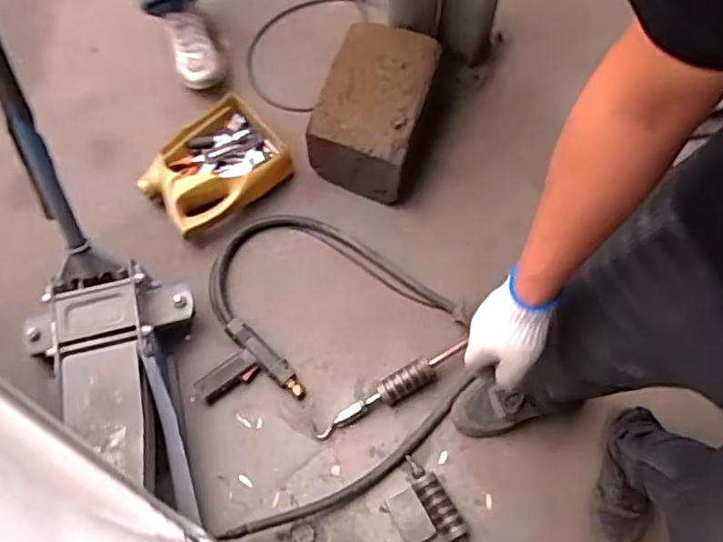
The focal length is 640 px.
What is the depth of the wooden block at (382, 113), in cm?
136.9
